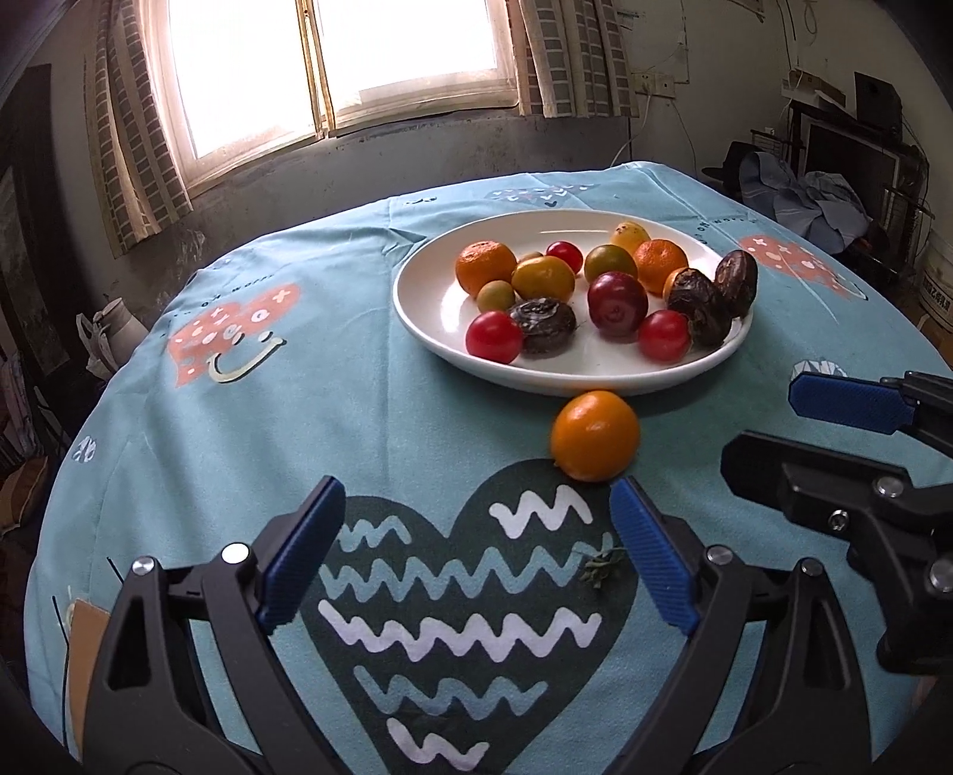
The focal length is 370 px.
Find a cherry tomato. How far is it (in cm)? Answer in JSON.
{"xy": [494, 337], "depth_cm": 19.0}
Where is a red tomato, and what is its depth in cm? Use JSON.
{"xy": [570, 248], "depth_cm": 27.1}
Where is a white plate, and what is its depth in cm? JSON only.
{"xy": [435, 307], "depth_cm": 25.9}
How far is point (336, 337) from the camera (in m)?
0.261
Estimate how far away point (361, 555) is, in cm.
14.1
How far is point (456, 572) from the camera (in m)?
0.134
